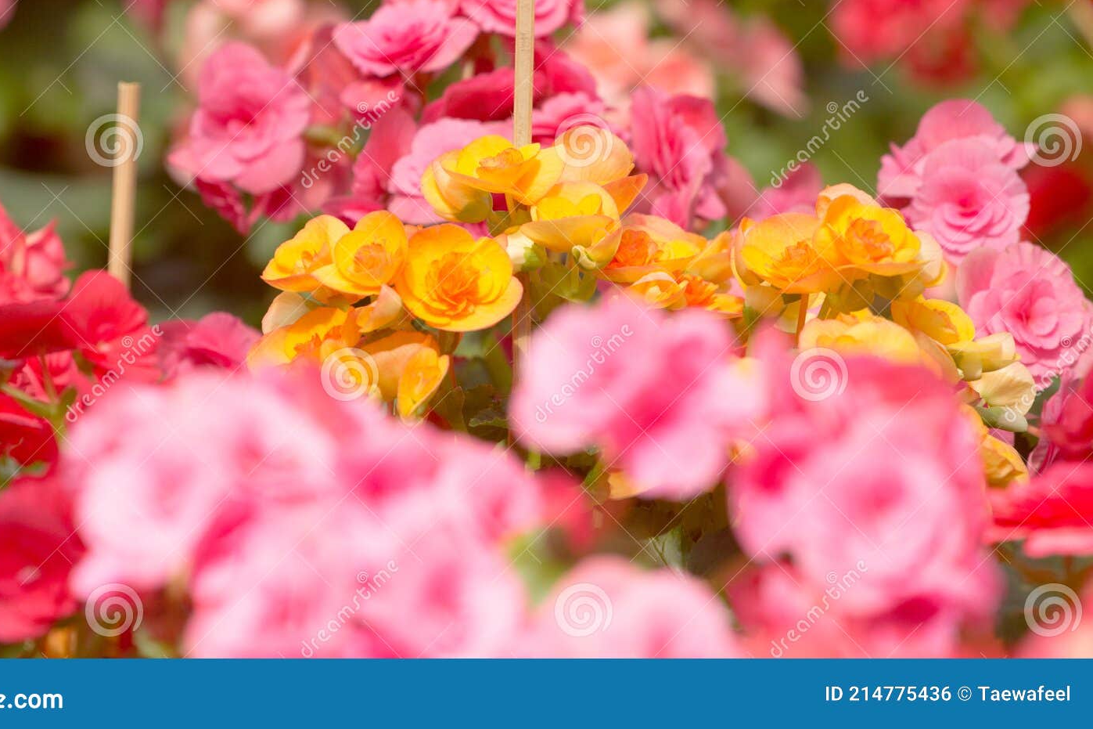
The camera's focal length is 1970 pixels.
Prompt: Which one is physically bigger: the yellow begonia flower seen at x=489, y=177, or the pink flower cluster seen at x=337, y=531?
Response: pink flower cluster

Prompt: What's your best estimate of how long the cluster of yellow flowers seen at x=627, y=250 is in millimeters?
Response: 285

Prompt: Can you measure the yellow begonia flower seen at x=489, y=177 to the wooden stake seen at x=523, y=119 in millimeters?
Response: 37

